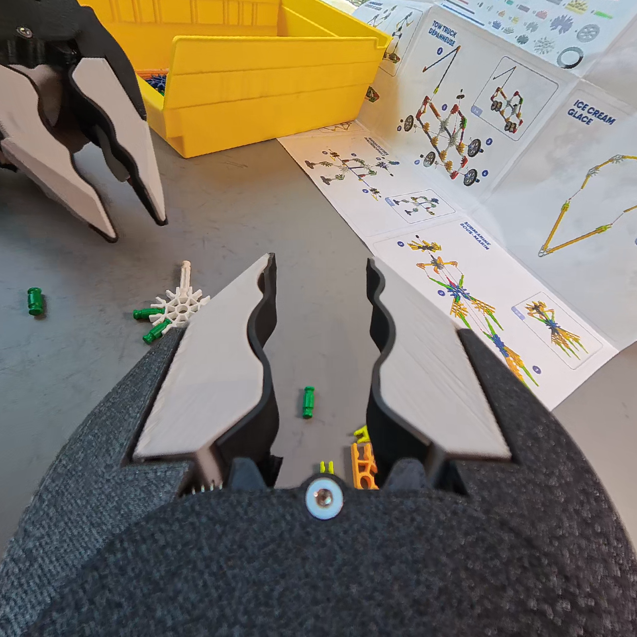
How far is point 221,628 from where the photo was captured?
0.141ft

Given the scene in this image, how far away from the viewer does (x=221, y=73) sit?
25.8cm

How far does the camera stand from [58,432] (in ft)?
0.530

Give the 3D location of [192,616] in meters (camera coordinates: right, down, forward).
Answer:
(-0.016, 0.037, 0.044)

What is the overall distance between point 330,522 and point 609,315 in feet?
1.098

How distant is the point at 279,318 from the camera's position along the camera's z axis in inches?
8.84

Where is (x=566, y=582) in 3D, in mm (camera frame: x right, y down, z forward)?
(34, 35, 46)

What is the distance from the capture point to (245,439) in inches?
2.79

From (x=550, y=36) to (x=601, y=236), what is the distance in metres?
0.182

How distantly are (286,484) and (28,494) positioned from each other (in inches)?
4.37

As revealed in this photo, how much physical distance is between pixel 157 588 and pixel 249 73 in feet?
1.142

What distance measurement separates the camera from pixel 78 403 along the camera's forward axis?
0.170 metres

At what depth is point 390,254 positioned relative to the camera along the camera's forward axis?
0.288m

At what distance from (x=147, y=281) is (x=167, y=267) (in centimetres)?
1.8

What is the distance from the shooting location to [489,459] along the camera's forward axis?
0.064m

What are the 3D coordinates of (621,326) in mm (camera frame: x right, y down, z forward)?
(258, 5, 270)

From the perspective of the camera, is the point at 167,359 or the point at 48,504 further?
the point at 167,359

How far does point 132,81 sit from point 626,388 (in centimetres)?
42.1

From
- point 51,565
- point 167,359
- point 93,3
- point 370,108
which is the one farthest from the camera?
point 370,108

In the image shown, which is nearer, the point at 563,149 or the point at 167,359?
the point at 167,359

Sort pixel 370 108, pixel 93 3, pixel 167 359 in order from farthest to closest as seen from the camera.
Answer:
pixel 370 108
pixel 93 3
pixel 167 359

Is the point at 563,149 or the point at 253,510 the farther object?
the point at 563,149

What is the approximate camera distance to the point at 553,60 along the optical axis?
26.1 centimetres
